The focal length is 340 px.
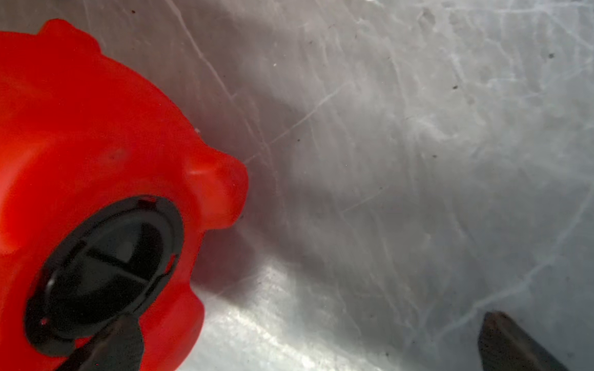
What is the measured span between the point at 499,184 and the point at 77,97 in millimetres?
138

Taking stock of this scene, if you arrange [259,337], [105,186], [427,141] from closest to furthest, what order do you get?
[105,186] → [427,141] → [259,337]

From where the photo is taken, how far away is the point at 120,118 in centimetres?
9.2

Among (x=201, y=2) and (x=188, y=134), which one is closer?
(x=188, y=134)

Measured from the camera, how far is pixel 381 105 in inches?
5.44

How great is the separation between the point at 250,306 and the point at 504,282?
0.327ft

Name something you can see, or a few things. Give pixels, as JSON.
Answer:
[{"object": "black plug", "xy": [105, 266]}]

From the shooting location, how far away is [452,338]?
5.21 inches

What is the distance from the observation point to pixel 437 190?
132 millimetres

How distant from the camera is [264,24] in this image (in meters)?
0.153

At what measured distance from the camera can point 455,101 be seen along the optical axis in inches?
5.12

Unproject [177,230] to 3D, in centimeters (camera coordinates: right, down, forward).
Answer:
(-3.7, 1.2, 11.2)

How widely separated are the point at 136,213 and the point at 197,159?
2.4 cm

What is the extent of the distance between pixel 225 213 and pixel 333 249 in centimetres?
4.8

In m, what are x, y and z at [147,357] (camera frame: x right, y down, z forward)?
(-0.047, 0.050, 0.118)

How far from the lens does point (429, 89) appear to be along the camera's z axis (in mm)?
132

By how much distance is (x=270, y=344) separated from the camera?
0.153 metres

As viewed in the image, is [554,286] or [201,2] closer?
[554,286]
